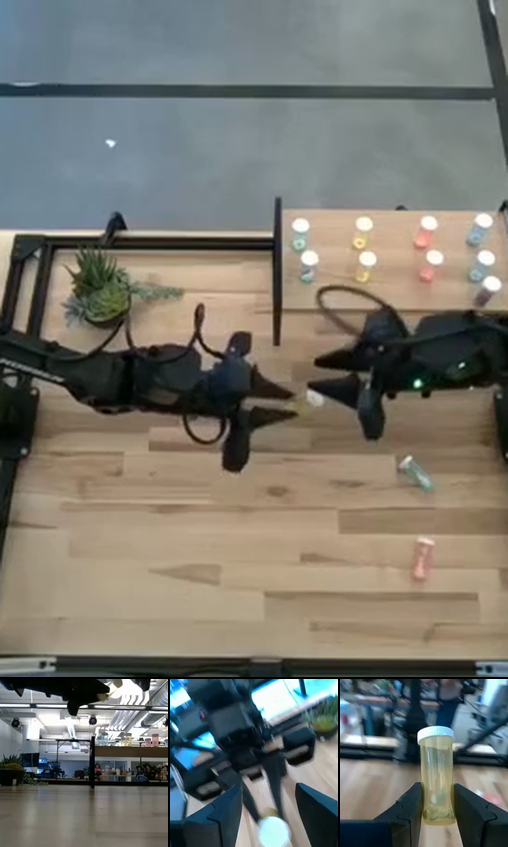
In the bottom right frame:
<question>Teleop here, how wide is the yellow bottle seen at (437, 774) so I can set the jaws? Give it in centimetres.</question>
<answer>2.1 centimetres</answer>
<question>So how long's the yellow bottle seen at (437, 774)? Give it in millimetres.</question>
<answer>65 millimetres</answer>
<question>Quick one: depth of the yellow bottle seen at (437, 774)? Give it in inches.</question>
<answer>4.0 inches</answer>
